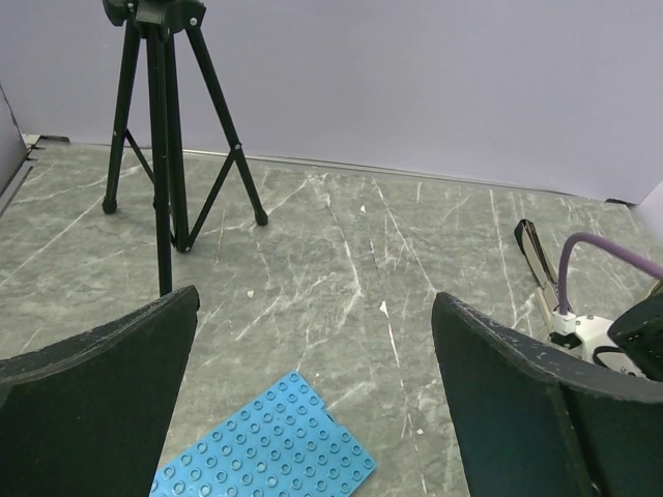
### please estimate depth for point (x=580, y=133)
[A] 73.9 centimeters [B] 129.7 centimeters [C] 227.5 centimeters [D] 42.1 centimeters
A

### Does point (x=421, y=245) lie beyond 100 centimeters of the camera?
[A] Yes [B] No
B

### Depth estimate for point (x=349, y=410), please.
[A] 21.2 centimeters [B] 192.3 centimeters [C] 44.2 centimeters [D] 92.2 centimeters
C

